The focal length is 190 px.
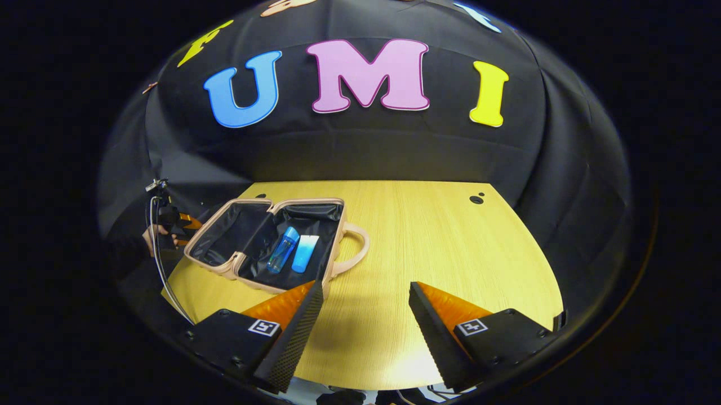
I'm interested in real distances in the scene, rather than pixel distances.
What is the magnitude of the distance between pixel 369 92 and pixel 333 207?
417 mm

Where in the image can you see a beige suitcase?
(307, 201)

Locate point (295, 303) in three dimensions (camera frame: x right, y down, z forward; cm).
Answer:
(-4.6, 7.7, 10.3)

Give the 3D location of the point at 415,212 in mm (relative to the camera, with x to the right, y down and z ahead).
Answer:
(173, 20, 563)

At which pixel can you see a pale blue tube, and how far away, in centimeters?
(305, 253), 43.2 centimeters

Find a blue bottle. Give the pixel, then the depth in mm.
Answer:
(283, 249), 437 mm

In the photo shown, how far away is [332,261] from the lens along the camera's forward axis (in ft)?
1.14

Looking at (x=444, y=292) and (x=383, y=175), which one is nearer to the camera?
(x=444, y=292)

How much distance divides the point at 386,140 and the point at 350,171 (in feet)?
0.66

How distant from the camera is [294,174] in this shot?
704 millimetres

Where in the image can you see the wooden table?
(450, 253)

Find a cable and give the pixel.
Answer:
(159, 265)

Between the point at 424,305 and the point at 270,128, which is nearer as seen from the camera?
the point at 424,305

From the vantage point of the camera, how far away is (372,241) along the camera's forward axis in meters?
0.48

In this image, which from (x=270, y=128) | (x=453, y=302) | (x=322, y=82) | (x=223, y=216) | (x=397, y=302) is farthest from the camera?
(x=270, y=128)

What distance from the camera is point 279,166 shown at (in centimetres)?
66.2

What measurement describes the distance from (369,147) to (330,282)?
49.8 cm

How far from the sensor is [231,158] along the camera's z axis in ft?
1.94

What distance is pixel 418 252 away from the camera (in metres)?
0.43

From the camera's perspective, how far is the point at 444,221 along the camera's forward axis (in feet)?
1.70

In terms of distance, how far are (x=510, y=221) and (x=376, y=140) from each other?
22.99 inches

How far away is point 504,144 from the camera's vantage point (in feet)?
1.73
